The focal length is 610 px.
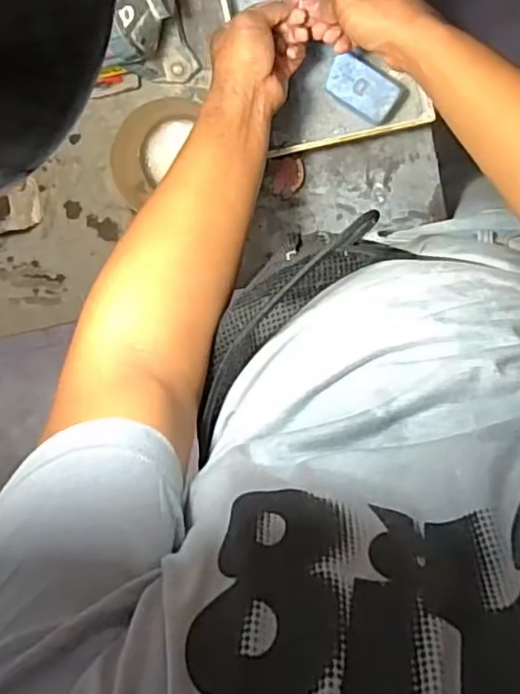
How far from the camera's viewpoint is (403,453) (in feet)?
1.00

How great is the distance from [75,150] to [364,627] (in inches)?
23.84

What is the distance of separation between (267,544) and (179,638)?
4.5cm

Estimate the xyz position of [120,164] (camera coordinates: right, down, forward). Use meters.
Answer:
(-0.145, -0.192, 0.608)

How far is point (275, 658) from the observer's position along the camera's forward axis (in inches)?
8.79

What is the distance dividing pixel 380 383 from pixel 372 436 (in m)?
0.03

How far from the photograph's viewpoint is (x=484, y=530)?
0.27 meters

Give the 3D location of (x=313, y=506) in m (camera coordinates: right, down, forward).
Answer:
(0.022, 0.061, 0.277)

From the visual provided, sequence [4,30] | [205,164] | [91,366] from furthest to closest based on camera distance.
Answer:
[205,164]
[91,366]
[4,30]

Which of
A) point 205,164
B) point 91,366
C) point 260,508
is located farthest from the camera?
point 205,164

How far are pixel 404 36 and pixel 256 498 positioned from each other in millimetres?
357

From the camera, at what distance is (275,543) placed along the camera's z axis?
0.852 feet

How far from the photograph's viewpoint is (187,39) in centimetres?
62.3

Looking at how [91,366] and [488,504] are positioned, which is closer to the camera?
[488,504]

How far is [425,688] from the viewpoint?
0.21m

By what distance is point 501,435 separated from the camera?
0.29 meters

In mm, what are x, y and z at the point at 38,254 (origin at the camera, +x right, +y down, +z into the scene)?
(-264, -117, 728)

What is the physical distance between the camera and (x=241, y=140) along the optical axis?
47.5cm

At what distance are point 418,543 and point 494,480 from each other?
43 mm

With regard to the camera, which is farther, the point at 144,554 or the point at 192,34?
the point at 192,34

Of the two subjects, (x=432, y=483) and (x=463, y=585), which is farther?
(x=432, y=483)

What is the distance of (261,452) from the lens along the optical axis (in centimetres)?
34.6

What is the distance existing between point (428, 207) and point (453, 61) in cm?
26.3
